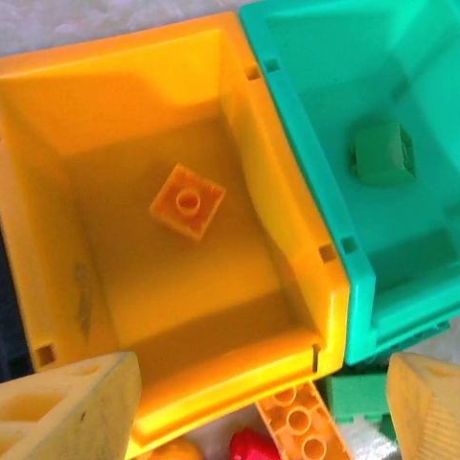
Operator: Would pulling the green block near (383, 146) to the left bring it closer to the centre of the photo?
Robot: Yes
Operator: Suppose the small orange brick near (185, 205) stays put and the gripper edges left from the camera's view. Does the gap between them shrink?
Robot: Yes
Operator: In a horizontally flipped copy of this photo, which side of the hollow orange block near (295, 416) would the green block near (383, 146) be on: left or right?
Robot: Left
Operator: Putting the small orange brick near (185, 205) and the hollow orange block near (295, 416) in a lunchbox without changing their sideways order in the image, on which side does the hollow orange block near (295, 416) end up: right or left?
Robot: Right
